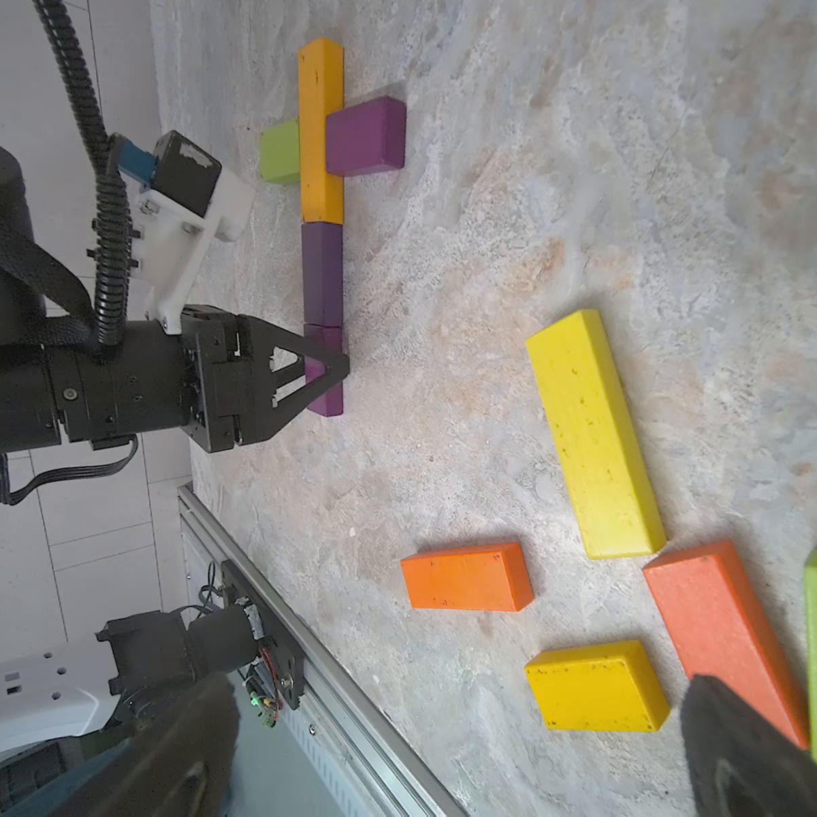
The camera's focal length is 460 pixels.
Operator: To center the lime block seen at x=280, y=149 on the gripper's axis, what sideways and vertical motion is required?
Robot: 12.9 cm to the left; 11.1 cm up
Operator: If you want to line up with the purple block seen at x=366, y=137, is it a left or a right move?
Robot: left
Operator: From this vantage point, how far off is the lime block seen at x=280, y=149?
Robot: roughly 32.1 cm
Operator: How far does the arm still need to advance before the fingertips are even with the purple block seen at x=366, y=137?
Robot: roughly 23.1 cm
Operator: Homework: in the wrist camera image, how far above or below the gripper axis is the purple block seen at x=366, y=137?
Robot: 11.1 cm up
